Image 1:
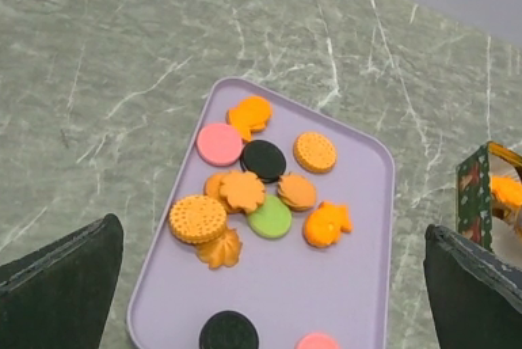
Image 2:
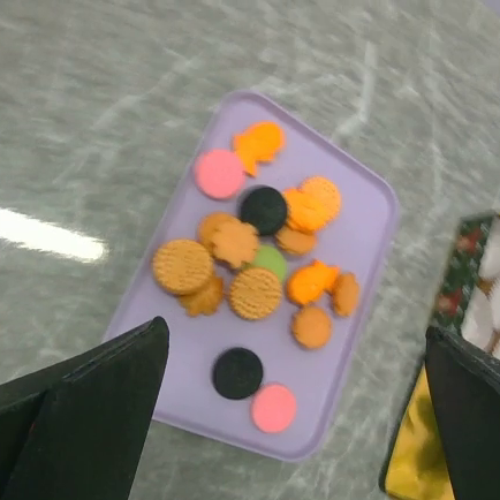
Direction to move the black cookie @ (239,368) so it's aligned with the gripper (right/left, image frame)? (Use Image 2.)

Right

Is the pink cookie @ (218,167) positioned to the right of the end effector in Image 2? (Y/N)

N

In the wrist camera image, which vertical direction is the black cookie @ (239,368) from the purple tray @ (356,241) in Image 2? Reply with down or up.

Down

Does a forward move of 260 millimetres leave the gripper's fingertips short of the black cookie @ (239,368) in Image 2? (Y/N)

N

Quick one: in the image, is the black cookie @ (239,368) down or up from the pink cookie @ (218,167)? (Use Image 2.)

Down

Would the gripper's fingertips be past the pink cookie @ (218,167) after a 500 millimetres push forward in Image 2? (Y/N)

Y

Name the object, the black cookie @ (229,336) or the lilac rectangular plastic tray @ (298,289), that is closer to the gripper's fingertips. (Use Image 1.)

The black cookie

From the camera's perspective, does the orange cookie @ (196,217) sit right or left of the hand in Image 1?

Left

